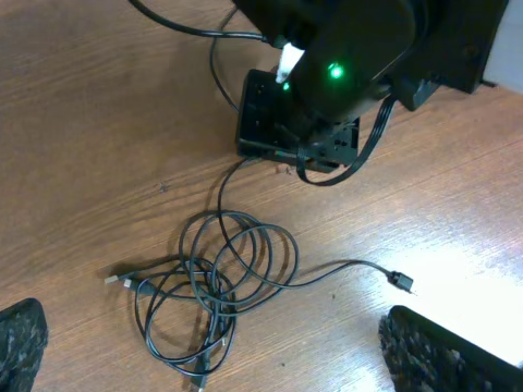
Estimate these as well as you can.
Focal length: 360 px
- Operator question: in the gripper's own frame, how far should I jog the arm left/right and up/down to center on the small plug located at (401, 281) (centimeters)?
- Right by 19.7 centimeters, down by 18.2 centimeters
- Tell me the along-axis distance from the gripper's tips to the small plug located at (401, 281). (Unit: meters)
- 0.236 meters
